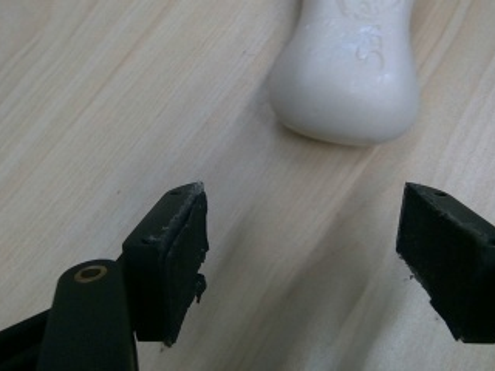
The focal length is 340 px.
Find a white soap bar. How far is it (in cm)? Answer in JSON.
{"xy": [342, 81], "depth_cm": 10.6}
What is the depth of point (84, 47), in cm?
14.5
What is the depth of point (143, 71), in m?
0.142
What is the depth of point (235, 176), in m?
0.132
